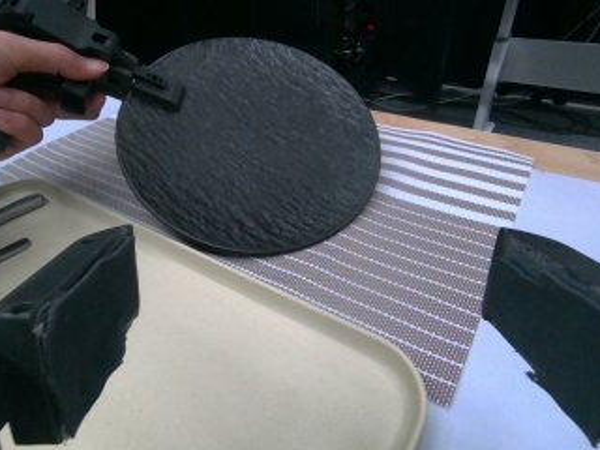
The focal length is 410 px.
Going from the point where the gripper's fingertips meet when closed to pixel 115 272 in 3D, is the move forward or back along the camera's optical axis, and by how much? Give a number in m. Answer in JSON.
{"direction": "back", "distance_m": 0.035}

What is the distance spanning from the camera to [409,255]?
0.279 meters

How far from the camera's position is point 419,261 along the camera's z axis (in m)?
0.274

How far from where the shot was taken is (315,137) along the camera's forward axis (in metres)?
0.337

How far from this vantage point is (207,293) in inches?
9.92

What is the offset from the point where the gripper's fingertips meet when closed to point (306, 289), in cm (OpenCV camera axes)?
(0.4, 3.4, 14.4)

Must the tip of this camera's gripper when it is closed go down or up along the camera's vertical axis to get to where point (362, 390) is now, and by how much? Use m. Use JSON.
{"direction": "down", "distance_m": 0.075}

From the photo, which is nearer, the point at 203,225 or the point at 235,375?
the point at 235,375

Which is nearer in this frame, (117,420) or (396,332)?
(117,420)

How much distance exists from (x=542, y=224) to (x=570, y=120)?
180.5cm

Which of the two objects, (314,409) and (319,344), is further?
(319,344)

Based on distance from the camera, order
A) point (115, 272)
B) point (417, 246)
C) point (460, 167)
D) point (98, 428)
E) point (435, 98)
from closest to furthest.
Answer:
point (115, 272), point (98, 428), point (417, 246), point (460, 167), point (435, 98)

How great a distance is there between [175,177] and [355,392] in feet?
0.649

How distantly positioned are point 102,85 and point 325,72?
187mm

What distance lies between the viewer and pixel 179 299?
249mm

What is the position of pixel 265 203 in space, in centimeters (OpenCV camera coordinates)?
(-2.6, -1.6, 30.3)

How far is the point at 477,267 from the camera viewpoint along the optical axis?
26.9cm

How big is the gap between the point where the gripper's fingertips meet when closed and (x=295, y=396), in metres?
0.117

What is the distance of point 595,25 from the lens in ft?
4.994

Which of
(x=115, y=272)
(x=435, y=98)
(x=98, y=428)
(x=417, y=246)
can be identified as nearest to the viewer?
(x=115, y=272)

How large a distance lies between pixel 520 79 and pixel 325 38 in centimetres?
71.6

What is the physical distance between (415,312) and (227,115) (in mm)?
210

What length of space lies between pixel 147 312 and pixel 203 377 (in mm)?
60

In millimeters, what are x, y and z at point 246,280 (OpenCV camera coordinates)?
(-33, 34, 247)

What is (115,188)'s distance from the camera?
35.5 cm

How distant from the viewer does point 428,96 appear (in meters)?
1.692

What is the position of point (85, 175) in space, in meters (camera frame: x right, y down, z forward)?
(-0.205, -0.048, 0.375)
